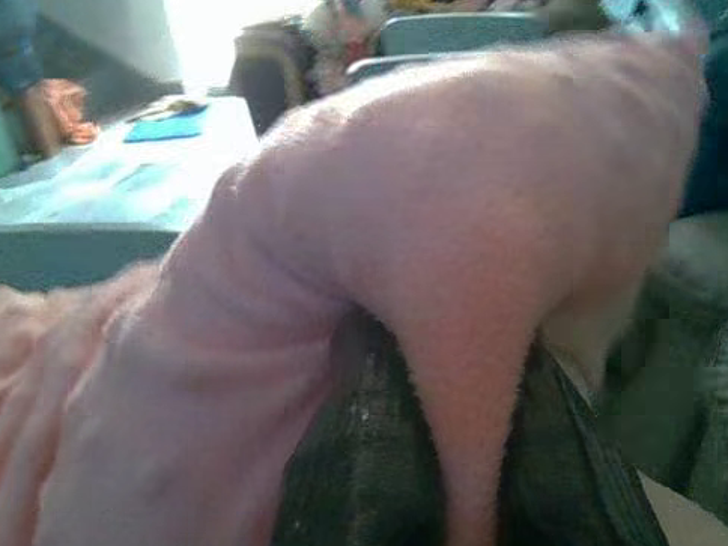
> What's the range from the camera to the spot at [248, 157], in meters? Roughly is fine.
0.10
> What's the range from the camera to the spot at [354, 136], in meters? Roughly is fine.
0.08
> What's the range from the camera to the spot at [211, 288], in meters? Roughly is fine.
0.10
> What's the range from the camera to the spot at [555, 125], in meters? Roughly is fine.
0.08
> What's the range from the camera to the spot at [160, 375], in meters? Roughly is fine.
0.10
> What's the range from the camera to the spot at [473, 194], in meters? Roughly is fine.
0.07
